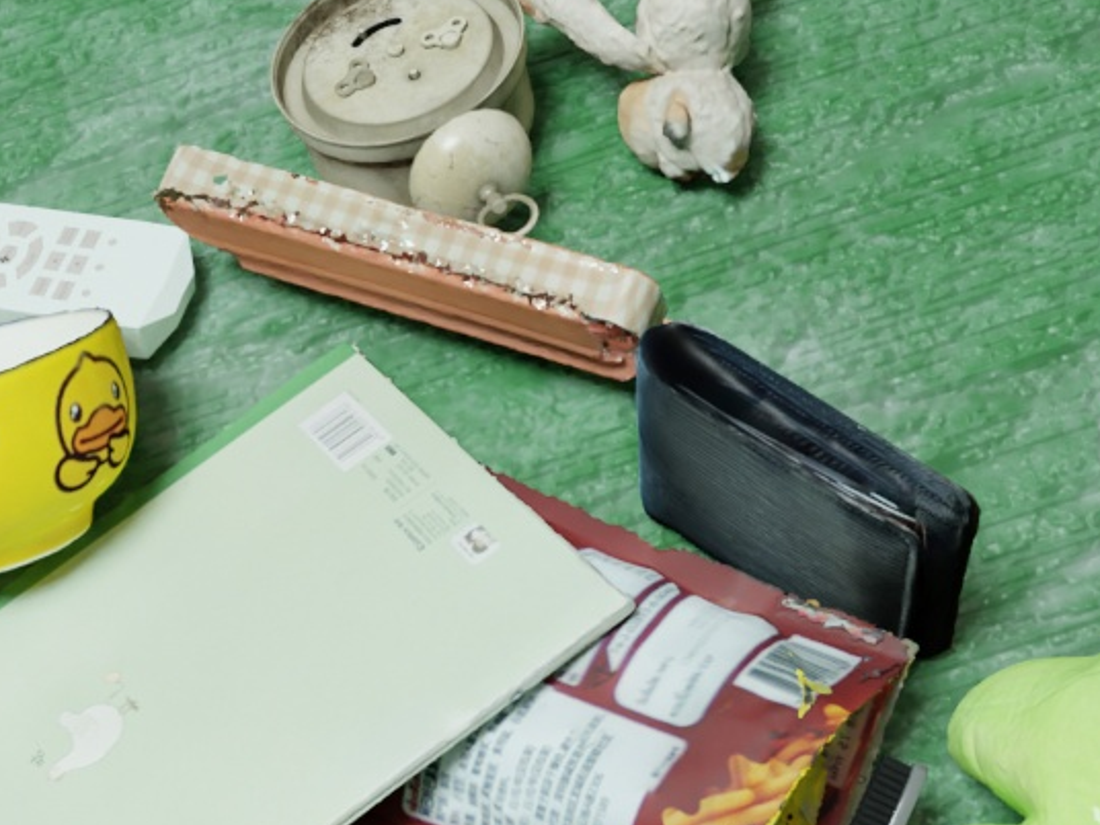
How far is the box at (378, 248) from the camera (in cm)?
64.4
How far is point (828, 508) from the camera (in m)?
0.56
